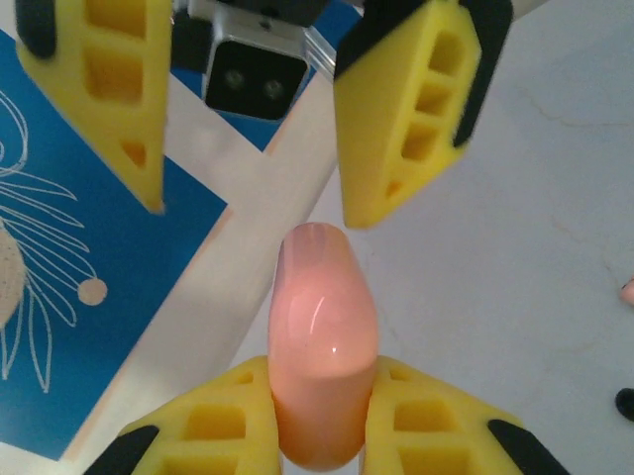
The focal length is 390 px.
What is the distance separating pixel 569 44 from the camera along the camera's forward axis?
1.440 feet

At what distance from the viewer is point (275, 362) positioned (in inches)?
2.72

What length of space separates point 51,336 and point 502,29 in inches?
22.78

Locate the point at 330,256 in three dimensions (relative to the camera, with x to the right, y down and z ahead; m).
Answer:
(0.003, 0.004, 0.081)

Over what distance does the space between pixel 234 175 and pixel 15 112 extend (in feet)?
1.02

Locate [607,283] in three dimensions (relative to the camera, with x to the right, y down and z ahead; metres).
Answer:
(0.188, 0.031, 0.250)

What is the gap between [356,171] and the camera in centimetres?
11.9

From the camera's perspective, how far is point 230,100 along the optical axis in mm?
183

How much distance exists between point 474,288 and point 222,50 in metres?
0.27

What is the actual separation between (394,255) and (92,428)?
1.455 ft

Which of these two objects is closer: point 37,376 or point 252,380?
point 252,380

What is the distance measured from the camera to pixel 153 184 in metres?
0.09

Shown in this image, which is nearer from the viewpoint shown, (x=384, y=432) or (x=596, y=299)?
(x=384, y=432)

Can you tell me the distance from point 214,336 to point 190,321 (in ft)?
0.15

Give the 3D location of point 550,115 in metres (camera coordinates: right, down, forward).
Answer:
(0.235, -0.121, 0.390)

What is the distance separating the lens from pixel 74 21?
70 mm

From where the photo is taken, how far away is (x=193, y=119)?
25.71 inches

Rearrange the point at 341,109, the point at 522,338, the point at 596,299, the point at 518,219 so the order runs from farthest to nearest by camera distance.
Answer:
the point at 518,219
the point at 522,338
the point at 596,299
the point at 341,109

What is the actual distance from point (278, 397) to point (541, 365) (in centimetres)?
24.2

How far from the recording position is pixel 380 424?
0.06 metres

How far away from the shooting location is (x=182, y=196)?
0.62 metres

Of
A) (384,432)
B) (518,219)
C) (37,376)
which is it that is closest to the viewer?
(384,432)

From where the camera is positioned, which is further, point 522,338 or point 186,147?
point 186,147
